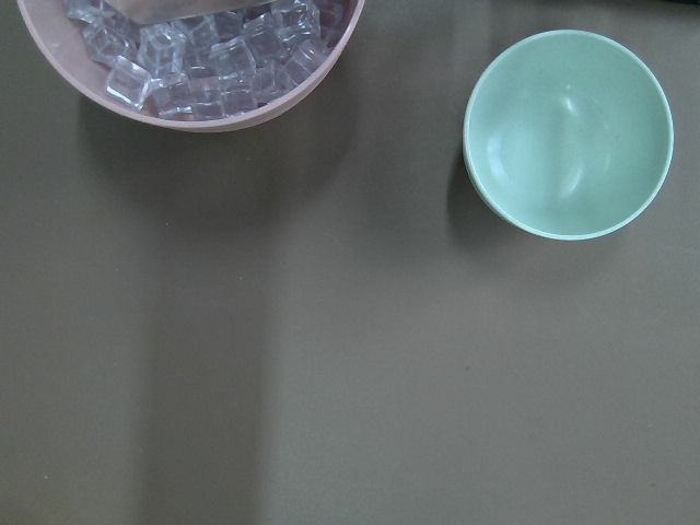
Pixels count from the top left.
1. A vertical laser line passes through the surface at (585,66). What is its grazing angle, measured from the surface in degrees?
roughly 24 deg
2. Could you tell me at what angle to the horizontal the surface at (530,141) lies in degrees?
roughly 3 deg
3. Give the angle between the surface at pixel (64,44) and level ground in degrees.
roughly 76 deg
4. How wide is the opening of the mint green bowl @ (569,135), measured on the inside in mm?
roughly 128mm
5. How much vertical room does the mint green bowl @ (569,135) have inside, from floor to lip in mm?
roughly 51mm
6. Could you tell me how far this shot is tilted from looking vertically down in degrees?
roughly 2 deg
